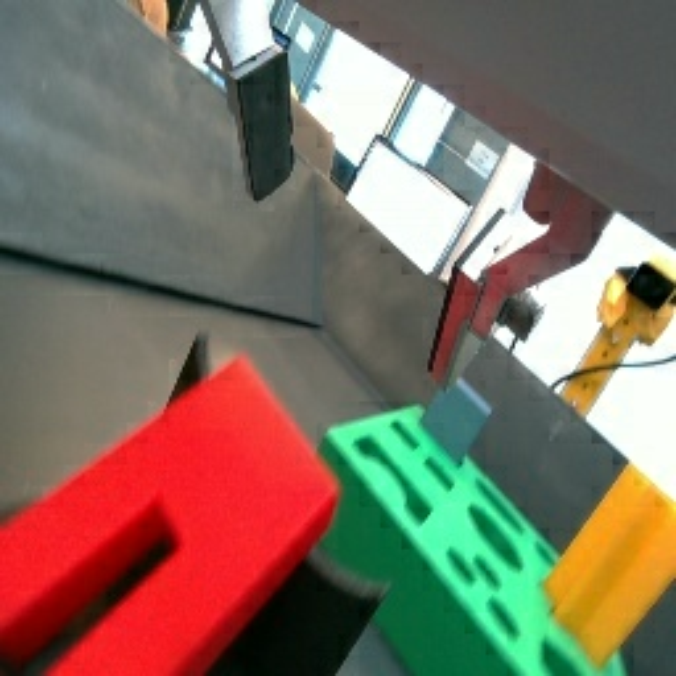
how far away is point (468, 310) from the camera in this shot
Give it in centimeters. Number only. 11.2
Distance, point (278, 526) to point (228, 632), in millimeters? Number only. 29
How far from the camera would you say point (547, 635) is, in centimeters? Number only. 27.1
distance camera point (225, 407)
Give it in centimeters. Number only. 16.2
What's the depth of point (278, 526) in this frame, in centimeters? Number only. 14.1
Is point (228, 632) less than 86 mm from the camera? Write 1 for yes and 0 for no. 0
